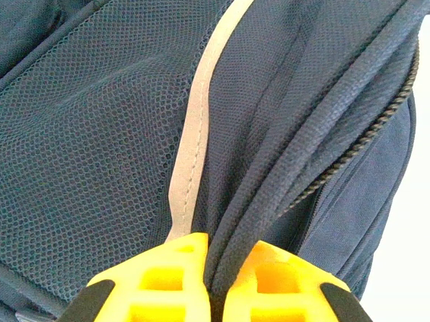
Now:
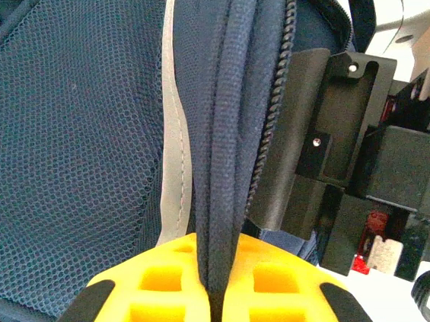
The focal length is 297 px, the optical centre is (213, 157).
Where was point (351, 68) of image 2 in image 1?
moved
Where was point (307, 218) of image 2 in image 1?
moved
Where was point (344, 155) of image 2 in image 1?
moved
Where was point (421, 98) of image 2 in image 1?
moved
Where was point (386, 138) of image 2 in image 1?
moved
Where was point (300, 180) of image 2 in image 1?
moved
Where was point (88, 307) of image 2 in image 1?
on the gripper
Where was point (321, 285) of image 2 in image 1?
on the gripper
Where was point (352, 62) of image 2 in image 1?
moved
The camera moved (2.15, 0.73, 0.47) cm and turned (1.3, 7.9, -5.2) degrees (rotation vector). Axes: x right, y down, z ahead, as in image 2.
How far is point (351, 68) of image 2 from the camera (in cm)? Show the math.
In image 1: it moved, so can't triangulate
Depth ~ 9.7 cm
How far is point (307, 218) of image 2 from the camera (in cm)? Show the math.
In image 1: it moved, so can't triangulate
Depth ~ 10.0 cm
